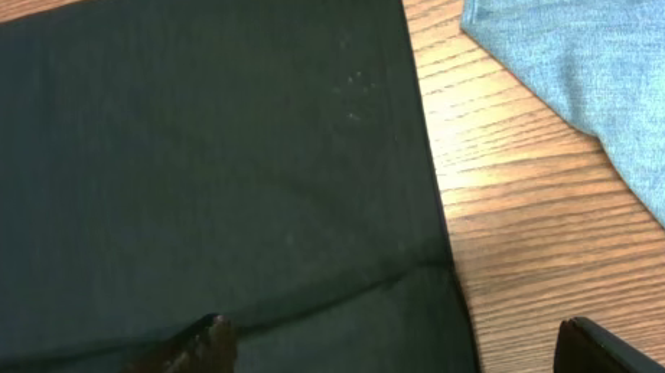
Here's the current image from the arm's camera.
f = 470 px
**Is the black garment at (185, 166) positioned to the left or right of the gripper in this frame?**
left

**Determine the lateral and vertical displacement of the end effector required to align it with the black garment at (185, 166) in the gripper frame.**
left 14.2 cm and down 5.7 cm

